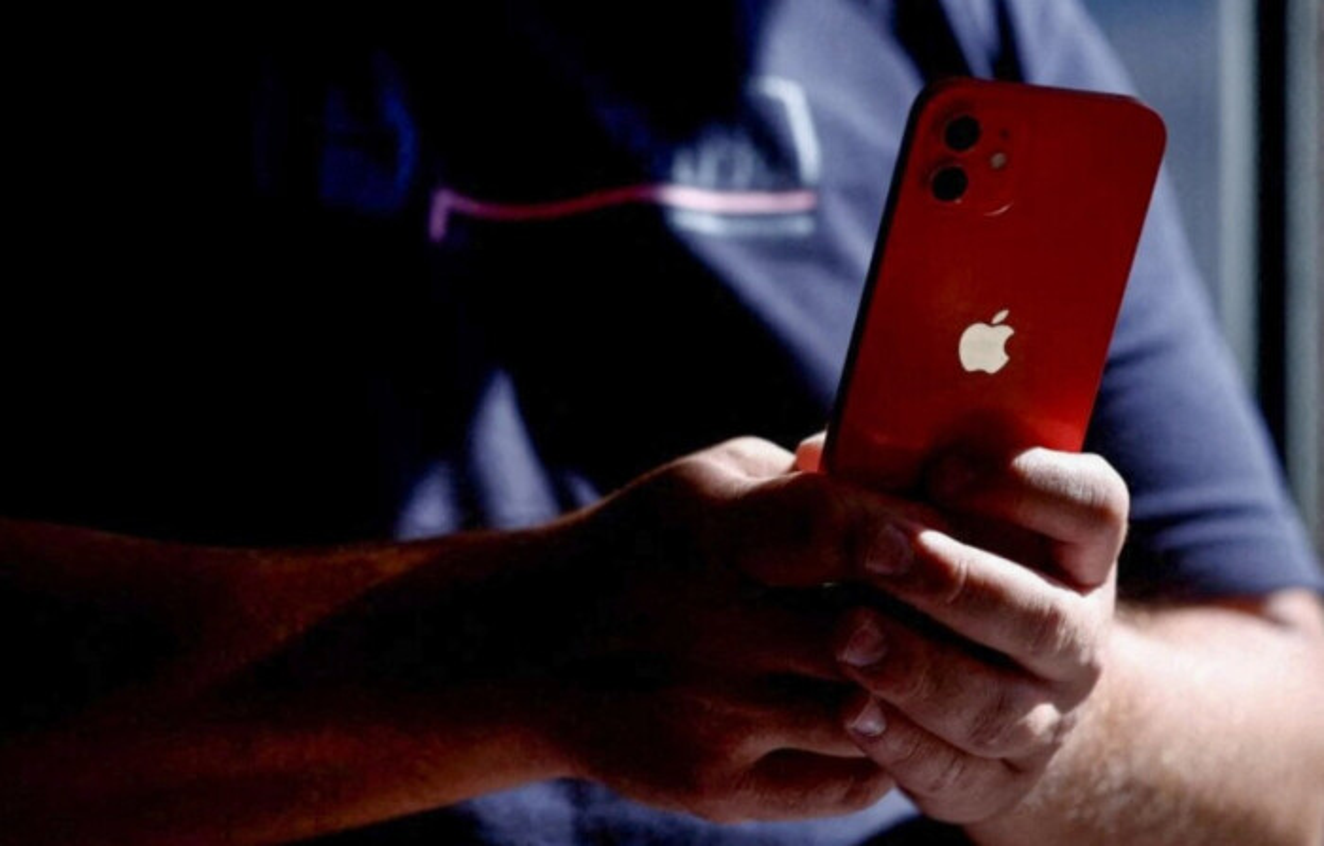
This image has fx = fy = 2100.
The dual camera module — depth?
a) 16.9 in
b) 46.5 in
c) 33.2 in
d) 23.7 in
-> d) 23.7 in
The red iphone — depth?
a) 44.7 in
b) 24.5 in
-> b) 24.5 in
The point at (717, 305) — depth?
a) 65.8 in
b) 32.2 in
c) 46.0 in
-> b) 32.2 in
The point at (755, 46) — depth?
a) 78.2 in
b) 33.1 in
c) 21.6 in
d) 50.9 in
-> b) 33.1 in
The point at (121, 644) — depth?
a) 12.6 in
b) 27.2 in
-> b) 27.2 in
The point at (519, 434) — depth?
a) 14.9 in
b) 31.2 in
-> b) 31.2 in
What is the distance between the red iphone at (993, 277) and the dual camera module at (956, 173), measured point to point?
a) 1.5 in
b) 3.1 in
-> a) 1.5 in
